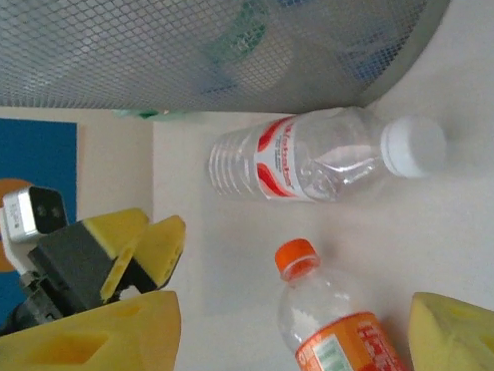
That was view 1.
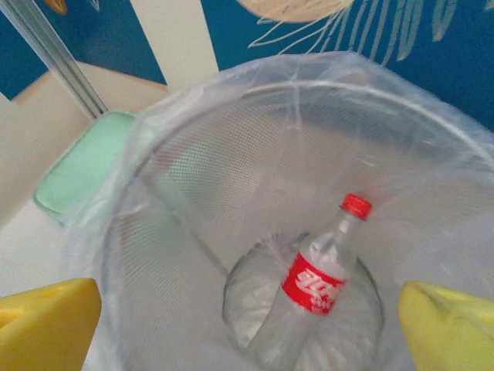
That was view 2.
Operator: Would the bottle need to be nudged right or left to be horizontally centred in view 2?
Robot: Left.
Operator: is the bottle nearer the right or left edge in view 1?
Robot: Right.
